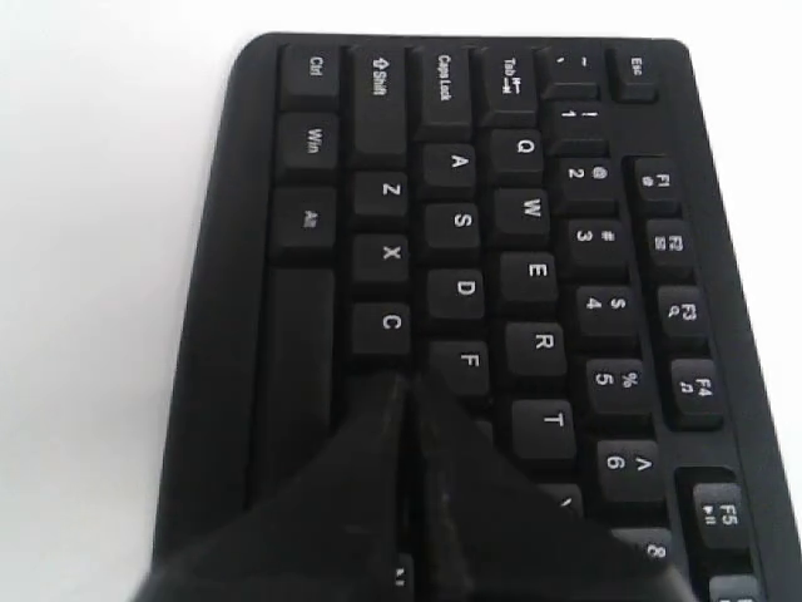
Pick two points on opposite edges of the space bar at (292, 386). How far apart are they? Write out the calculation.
Actual size: about 1.8 cm
Edge pixels: (257, 384), (331, 389)
Apparent size = sqrt((331 - 257)^2 + (389 - 384)^2) = 74 px
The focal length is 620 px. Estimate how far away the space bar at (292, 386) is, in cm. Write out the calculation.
Depth = focal length * actual size / apparent size = 620 * 1.8 / 74 = 15.1 cm
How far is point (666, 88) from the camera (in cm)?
18.4
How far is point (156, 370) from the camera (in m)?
0.162
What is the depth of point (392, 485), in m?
0.076
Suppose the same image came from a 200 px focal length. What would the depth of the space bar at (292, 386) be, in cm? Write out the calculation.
Depth = focal length * actual size / apparent size = 200 * 1.8 / 74 = 4.9 cm
